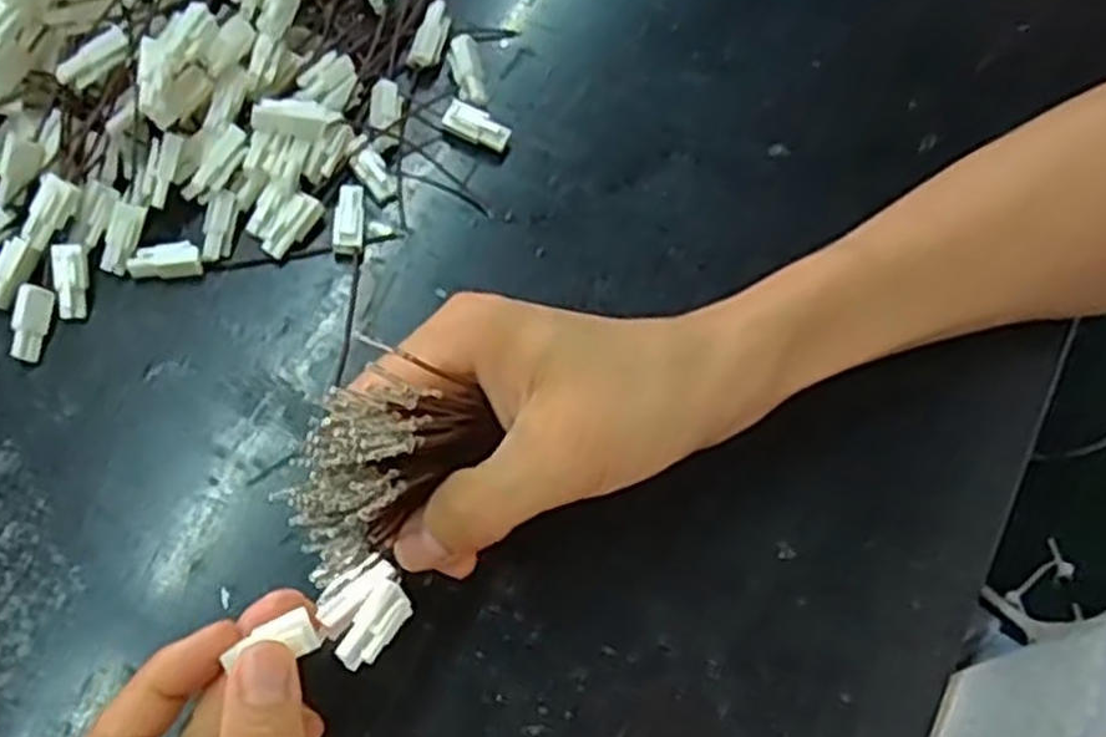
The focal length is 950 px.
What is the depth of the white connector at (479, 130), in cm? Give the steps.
Edges: (442, 113), (511, 142)
True size ~ 2.7 cm
Apparent size = sqrt((511 - 442)**2 + (142 - 113)**2) = 75 px
Distance from the camera = focal length * true size / apparent size = 950 * 2.7 / 75 = 34.2 cm
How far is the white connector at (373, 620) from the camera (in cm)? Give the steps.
Edges: (402, 585), (344, 666)
True size ~ 2.7 cm
Apparent size = sqrt((402 - 344)**2 + (666 - 585)**2) = 100 px
Distance from the camera = focal length * true size / apparent size = 950 * 2.7 / 100 = 25.6 cm
